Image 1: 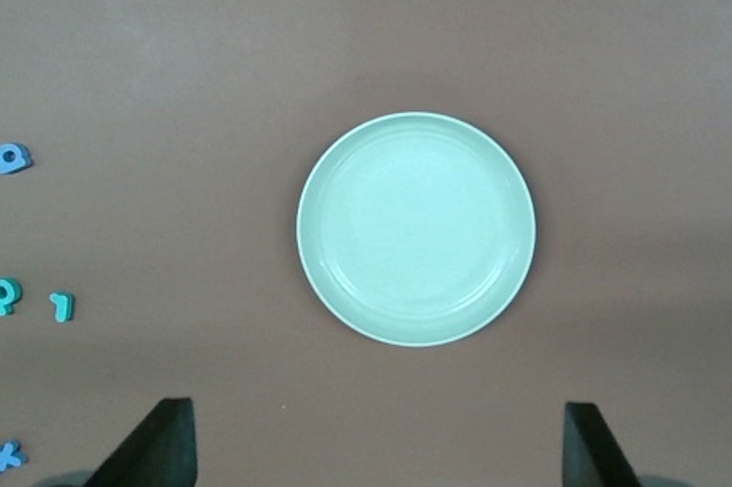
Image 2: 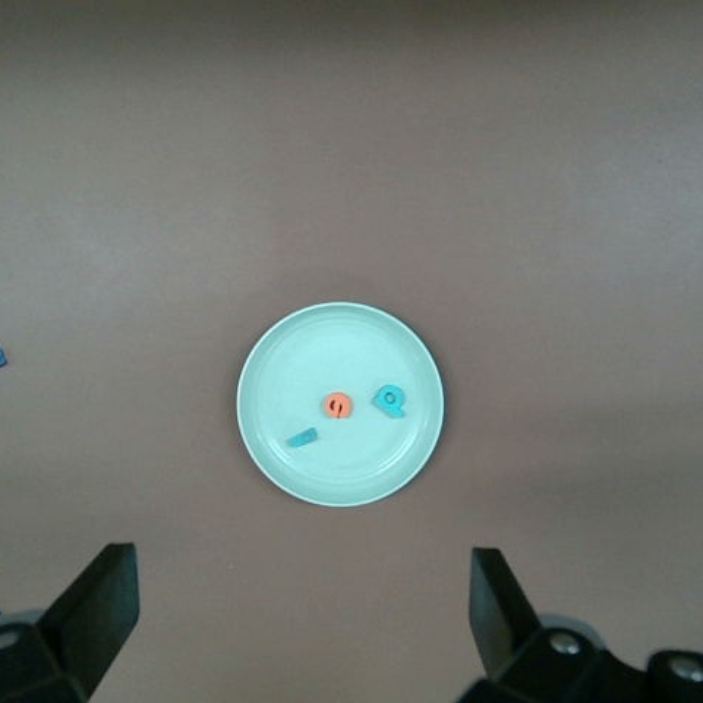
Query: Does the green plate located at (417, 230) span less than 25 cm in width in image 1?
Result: yes
